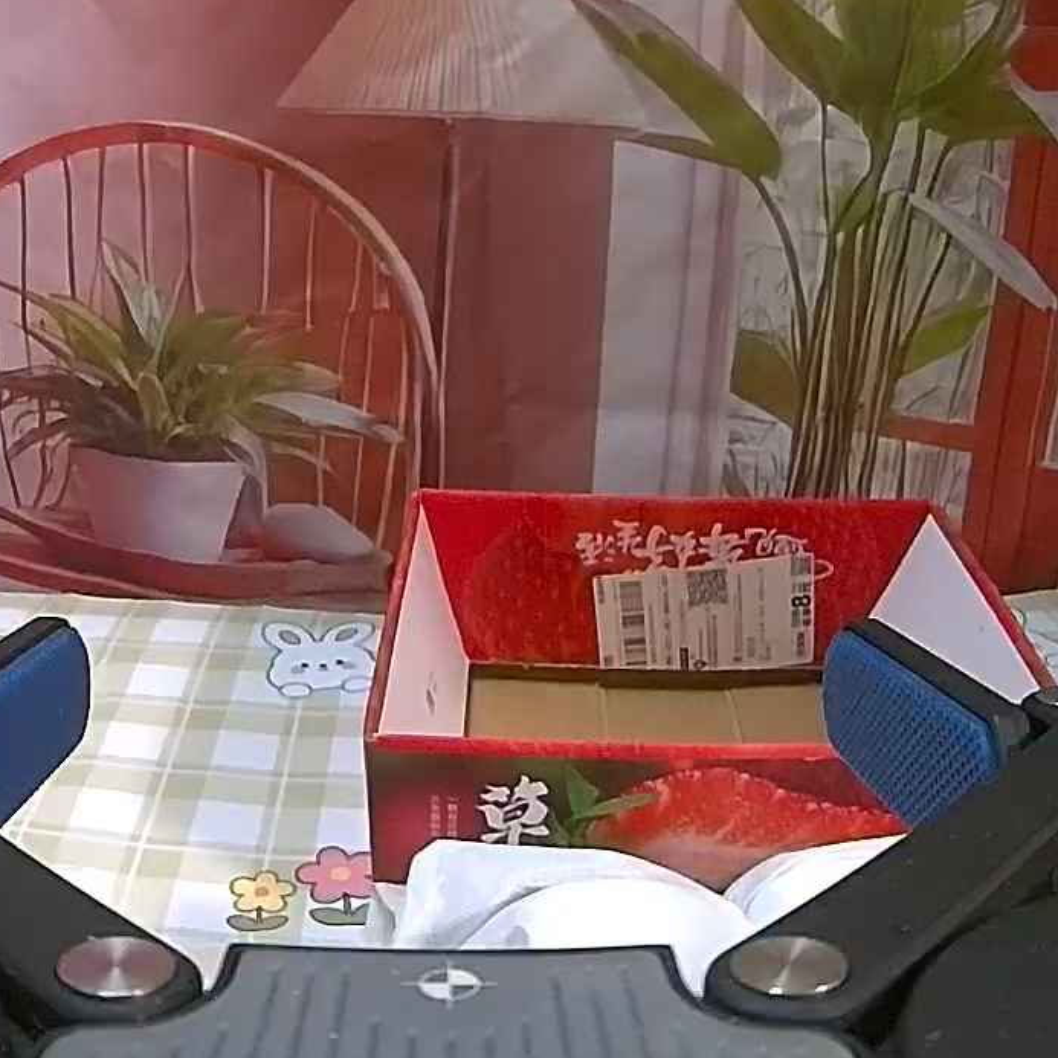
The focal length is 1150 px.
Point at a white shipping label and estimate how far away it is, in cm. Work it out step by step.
Pixel: (741, 612)
Edge pixels: (595, 624), (813, 608)
Span in pixels = sqrt((813 - 595)**2 + (624 - 608)**2) = 219 px
Real span ~ 13.0 cm
Depth = focal length * real span / span in pixels = 1150 * 13.0 / 219 = 68.3 cm
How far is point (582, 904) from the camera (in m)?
0.333
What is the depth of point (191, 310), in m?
0.805
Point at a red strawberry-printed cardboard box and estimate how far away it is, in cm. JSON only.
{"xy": [562, 689], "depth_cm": 66.0}
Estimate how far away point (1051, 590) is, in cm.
76.6
